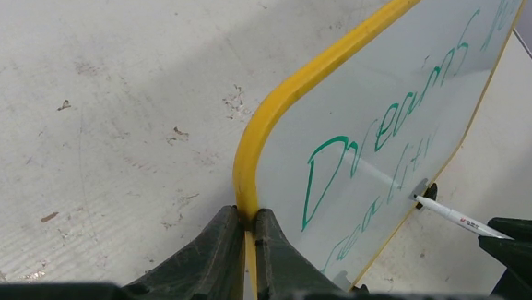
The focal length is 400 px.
Q: How far the fingers are from the whiteboard at (427, 82), in cm?
A: 15.9 centimeters
